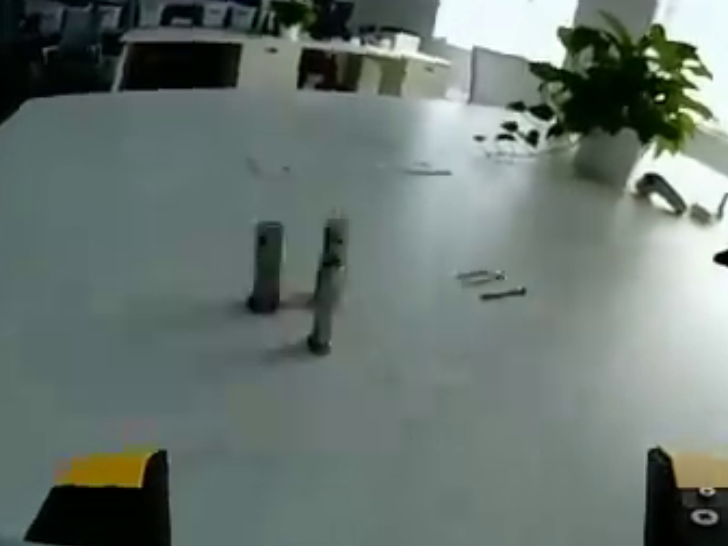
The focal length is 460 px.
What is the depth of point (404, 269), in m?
0.36
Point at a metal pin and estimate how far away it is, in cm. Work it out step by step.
Pixel: (263, 300)
Edge pixels: (262, 313), (270, 223)
Apparent size = sqrt((270 - 262)^2 + (313 - 223)^2) = 90 px
True size ≈ 6.0 cm
Depth = focal length * true size / apparent size = 460 * 6.0 / 90 = 30.7 cm
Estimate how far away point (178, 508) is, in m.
0.17
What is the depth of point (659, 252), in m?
0.48
